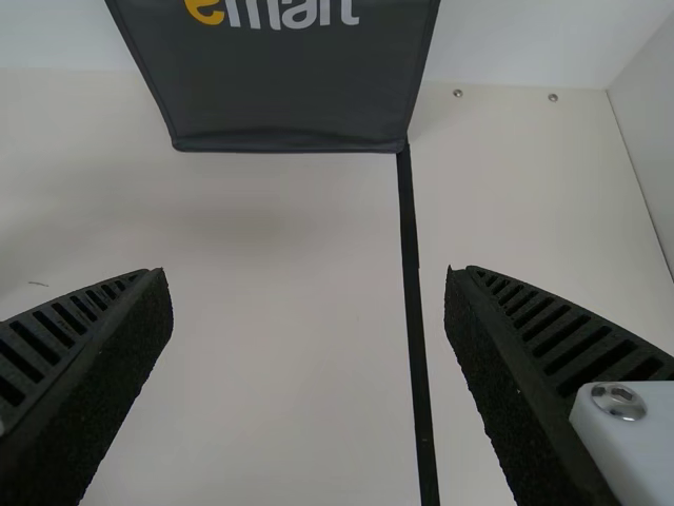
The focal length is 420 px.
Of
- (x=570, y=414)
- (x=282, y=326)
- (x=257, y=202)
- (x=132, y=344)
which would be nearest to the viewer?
(x=570, y=414)

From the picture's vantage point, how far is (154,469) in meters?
0.37

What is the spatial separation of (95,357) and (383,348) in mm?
375

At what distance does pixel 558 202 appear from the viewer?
520 mm

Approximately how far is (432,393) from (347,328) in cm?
10.8

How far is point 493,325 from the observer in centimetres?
8.7

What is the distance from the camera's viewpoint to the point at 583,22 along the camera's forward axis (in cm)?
51.6

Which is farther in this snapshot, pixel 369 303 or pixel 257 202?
pixel 257 202

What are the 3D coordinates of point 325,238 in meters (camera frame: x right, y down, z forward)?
(-0.014, -0.016, 0.483)

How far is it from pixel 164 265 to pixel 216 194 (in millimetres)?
104

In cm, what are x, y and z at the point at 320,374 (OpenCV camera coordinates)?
(-1.7, 12.3, 41.7)

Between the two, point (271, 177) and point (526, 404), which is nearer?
point (526, 404)

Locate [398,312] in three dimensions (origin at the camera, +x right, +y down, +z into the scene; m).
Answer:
(0.066, 0.065, 0.449)

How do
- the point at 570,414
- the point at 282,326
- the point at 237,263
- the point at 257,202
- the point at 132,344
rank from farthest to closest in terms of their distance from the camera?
the point at 257,202, the point at 237,263, the point at 282,326, the point at 132,344, the point at 570,414

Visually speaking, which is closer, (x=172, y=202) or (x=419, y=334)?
(x=419, y=334)

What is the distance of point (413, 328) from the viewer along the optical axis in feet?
1.45

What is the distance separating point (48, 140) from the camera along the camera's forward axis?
0.52 metres

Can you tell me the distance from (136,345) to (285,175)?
440mm

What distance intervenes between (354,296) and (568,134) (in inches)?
15.22

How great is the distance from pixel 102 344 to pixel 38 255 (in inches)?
18.72

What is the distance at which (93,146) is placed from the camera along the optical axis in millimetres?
524

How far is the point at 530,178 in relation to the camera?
0.53 m

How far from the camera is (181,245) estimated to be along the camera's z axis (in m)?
0.47
